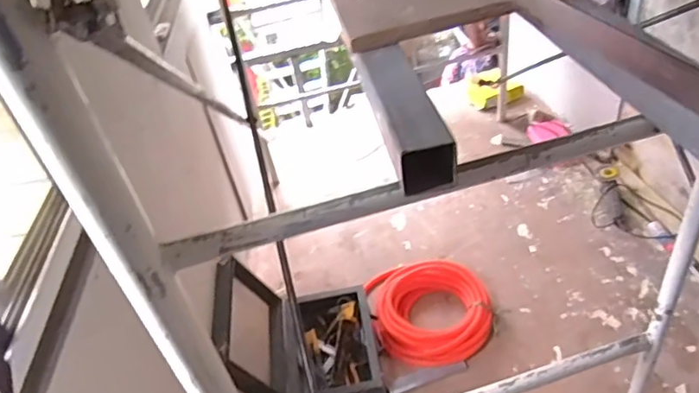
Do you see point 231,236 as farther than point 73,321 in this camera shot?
No

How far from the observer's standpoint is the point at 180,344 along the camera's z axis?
53.3 cm

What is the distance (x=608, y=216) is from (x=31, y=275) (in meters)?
2.125

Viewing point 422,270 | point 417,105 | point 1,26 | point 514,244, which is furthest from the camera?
point 514,244

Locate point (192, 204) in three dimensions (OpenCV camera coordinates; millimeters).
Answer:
(-547, 28, 1964)

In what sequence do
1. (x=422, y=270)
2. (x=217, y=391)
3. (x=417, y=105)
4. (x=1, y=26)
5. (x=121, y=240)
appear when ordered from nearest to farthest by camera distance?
(x=1, y=26) → (x=121, y=240) → (x=417, y=105) → (x=217, y=391) → (x=422, y=270)

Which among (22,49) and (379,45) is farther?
(379,45)

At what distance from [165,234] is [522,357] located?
1.241m

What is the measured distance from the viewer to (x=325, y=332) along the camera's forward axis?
6.253 feet

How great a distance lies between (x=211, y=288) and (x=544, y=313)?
44.50 inches

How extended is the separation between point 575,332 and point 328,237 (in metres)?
1.057

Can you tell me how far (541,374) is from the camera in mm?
794

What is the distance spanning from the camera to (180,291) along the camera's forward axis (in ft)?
1.707

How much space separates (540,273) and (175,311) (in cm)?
180.2

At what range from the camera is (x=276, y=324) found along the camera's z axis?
1920mm

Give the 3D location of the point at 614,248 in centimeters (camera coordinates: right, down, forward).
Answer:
(107.3, 21.0, 213.4)

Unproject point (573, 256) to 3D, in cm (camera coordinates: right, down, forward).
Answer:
(90.5, 24.1, 214.5)

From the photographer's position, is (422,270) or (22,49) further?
(422,270)

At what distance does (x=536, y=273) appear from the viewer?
2074 mm

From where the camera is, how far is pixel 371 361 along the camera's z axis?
5.762ft

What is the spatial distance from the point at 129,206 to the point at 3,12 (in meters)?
0.163

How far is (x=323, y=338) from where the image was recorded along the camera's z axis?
1.889 m

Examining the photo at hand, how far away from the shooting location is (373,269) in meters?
2.228
